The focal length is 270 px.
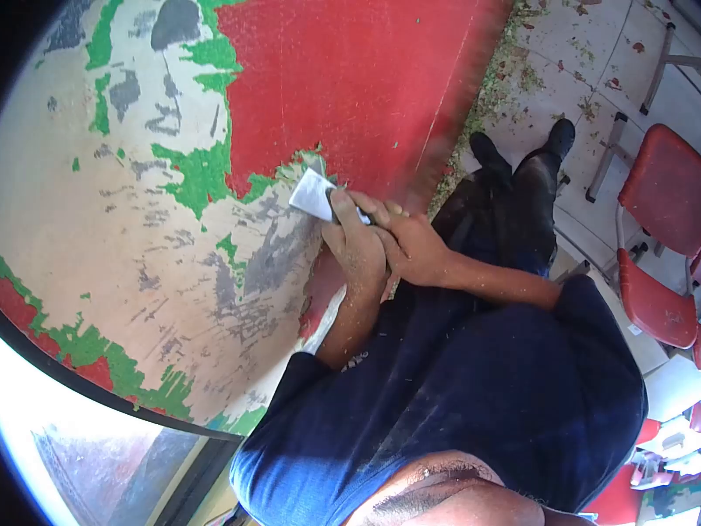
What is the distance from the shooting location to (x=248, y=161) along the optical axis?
17.8 centimetres

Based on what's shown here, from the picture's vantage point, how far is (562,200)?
980 mm

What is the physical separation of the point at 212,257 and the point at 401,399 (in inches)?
7.81

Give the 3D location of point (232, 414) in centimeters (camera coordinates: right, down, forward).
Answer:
(-19.9, 24.0, 35.7)

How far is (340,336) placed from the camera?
36.5 centimetres

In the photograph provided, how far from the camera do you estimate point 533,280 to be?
30.0 cm

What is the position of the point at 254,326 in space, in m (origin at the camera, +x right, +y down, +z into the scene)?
(-0.120, 0.077, 0.314)

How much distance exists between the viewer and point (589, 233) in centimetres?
94.7

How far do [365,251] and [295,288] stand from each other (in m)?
0.14

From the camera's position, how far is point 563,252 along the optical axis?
0.83 m

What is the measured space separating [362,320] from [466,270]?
145 mm

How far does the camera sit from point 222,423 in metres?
0.33

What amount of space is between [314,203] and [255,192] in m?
0.08

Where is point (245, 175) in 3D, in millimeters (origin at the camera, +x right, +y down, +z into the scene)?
(-80, -65, 185)

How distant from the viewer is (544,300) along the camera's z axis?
286 mm

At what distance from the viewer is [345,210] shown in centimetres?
27.5

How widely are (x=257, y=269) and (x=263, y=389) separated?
0.29 m

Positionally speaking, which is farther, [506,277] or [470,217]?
[470,217]

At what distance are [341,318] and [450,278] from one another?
5.74 inches

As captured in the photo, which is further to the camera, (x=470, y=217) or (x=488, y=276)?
(x=470, y=217)
